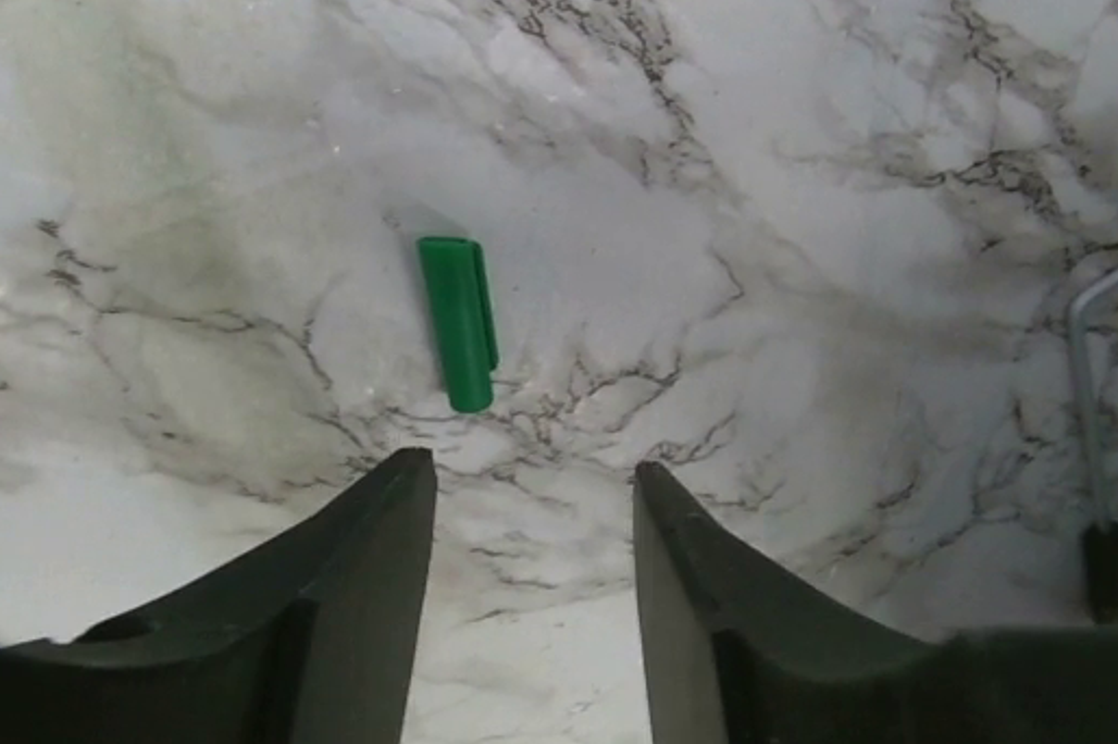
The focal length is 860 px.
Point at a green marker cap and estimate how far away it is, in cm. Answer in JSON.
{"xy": [451, 259], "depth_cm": 18.5}
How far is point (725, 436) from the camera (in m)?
0.24
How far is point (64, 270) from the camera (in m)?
0.17
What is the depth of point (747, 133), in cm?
20.8
